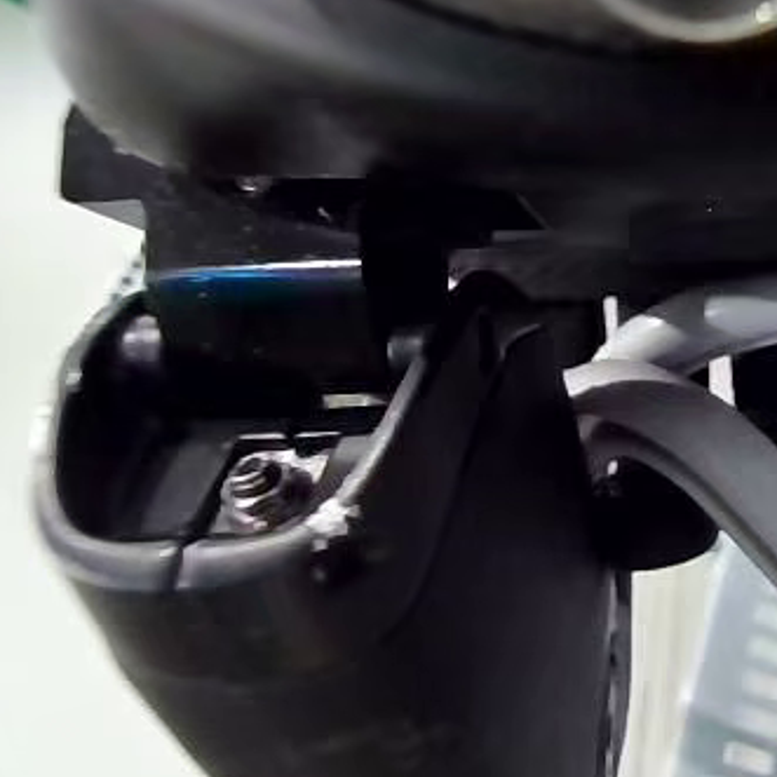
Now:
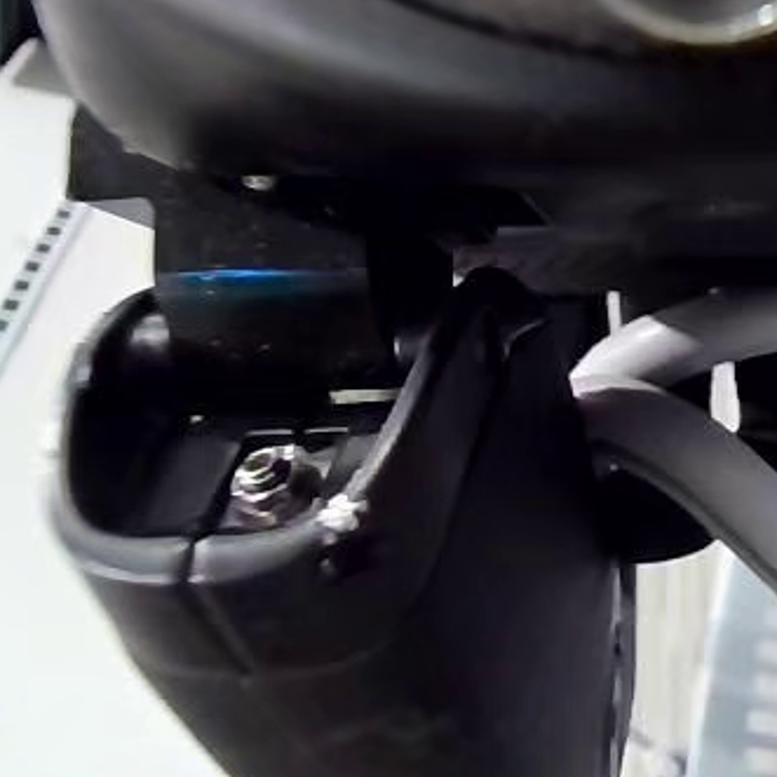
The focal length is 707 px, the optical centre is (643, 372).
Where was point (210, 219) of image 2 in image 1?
on the gripper
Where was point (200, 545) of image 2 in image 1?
on the gripper
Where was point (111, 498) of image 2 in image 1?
on the gripper
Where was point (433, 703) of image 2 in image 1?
on the gripper
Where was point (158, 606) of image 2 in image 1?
on the gripper
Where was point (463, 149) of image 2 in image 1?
on the gripper
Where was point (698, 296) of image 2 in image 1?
moved
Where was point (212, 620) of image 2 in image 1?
on the gripper
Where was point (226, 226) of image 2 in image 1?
on the gripper
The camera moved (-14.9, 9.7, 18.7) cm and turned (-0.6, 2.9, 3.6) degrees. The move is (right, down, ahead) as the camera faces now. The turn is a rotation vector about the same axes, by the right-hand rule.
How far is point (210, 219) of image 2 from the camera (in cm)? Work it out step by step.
Same point in image 1: it moves with the camera, so can't triangulate
Depth by eye: about 5.7 cm
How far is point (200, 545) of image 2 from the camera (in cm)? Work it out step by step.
Same point in image 1: it moves with the camera, so can't triangulate
Depth by eye: about 4.8 cm
